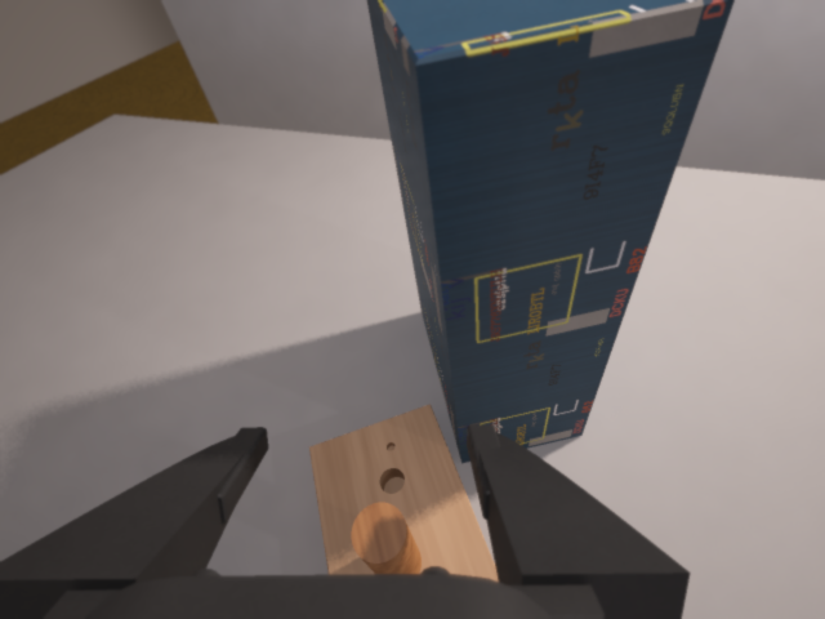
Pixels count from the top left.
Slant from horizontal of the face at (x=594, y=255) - 90 deg
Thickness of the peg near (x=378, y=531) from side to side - 0.018 meters
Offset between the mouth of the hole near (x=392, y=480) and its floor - 0.011 meters
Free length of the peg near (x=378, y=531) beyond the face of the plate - 0.043 meters
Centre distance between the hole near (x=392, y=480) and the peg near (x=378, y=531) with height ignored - 0.033 meters
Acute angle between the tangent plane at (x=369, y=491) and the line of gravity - 90 deg
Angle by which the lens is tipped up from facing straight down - 43 deg
